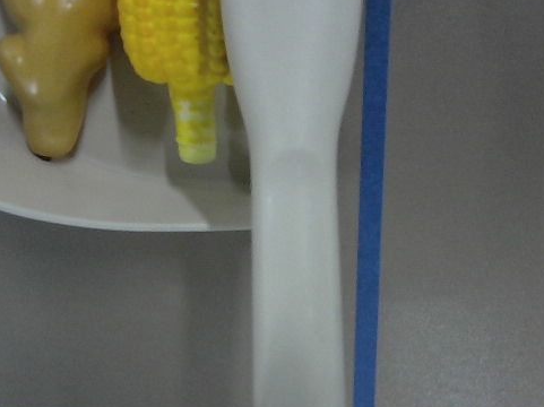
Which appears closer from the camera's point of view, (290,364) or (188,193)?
(290,364)

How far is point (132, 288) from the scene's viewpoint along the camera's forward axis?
0.798 ft

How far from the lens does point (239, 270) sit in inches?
9.46

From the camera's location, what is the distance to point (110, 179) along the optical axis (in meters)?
0.223

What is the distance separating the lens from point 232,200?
214 millimetres

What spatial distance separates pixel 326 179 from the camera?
13.1cm

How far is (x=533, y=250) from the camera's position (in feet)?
0.773

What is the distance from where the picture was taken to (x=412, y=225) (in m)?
0.233

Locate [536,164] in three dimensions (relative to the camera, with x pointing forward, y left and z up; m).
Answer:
(0.226, -0.113, 0.017)

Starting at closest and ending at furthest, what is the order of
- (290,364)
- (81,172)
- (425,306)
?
1. (290,364)
2. (81,172)
3. (425,306)

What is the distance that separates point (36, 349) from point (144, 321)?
55 millimetres

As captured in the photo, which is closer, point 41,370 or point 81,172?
point 81,172

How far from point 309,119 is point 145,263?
13.9 cm

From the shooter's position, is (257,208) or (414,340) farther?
(414,340)

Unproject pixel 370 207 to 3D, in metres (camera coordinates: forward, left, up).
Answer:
(0.232, -0.043, -0.002)

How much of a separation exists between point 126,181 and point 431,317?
150 mm

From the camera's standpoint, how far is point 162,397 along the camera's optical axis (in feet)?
0.841

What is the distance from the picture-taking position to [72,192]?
0.666 ft

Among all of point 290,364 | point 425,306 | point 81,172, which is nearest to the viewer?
point 290,364

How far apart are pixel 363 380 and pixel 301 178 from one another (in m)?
0.156

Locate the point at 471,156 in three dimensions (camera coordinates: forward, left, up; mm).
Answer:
(226, -85, 20)

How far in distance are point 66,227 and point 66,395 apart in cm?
8.5

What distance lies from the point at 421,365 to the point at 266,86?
0.175 meters
